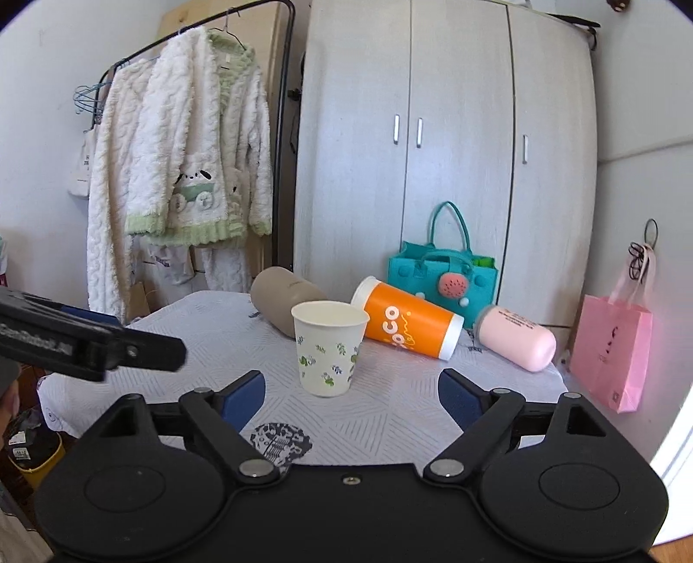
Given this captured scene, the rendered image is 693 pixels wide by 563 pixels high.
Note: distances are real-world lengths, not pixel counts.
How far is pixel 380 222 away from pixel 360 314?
2.397 feet

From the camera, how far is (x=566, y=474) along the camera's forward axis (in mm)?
45

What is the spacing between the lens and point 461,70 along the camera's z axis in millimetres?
798

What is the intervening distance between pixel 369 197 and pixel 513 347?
73.0cm

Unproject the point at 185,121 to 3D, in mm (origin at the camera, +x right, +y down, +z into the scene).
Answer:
(-393, -433, 611)

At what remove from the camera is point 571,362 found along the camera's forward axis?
33.19 inches

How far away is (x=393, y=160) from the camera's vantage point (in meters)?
0.930

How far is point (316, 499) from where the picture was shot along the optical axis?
0.049 m

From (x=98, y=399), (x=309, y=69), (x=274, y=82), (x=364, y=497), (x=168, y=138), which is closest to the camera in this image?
(x=364, y=497)

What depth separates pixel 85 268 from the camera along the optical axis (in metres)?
1.106

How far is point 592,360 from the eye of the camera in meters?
0.729

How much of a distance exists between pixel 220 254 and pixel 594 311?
1.232 meters

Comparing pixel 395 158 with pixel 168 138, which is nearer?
pixel 168 138

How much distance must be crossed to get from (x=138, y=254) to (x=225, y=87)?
38.96 inches

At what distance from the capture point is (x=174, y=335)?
39.5cm

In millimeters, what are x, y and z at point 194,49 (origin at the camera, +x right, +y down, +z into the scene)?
(-403, -659, 569)

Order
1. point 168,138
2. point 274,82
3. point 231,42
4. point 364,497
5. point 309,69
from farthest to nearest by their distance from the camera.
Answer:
point 274,82, point 309,69, point 231,42, point 168,138, point 364,497

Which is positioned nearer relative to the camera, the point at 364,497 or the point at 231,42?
the point at 364,497

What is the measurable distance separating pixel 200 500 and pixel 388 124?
1.046 meters

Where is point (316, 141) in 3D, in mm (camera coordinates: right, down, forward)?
(-104, -516, 939)

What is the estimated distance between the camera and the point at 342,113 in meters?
0.901

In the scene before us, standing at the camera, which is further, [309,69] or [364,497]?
[309,69]

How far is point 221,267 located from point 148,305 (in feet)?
2.027
